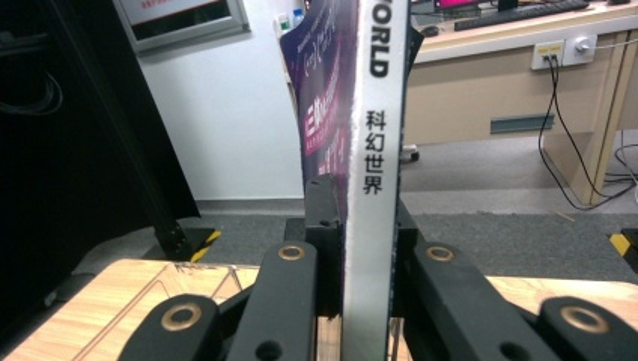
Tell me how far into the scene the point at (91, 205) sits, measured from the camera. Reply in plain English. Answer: The camera is 1.52m from the point at (91, 205).
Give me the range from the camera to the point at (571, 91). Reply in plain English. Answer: Estimated at 1.13m.
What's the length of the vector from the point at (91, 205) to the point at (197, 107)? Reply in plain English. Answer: Around 0.68m, point to point.
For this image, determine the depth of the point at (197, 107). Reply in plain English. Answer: Around 1.60m.
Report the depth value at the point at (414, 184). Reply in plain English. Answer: Roughly 1.71m.
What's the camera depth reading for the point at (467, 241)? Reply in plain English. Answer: 1.29m.
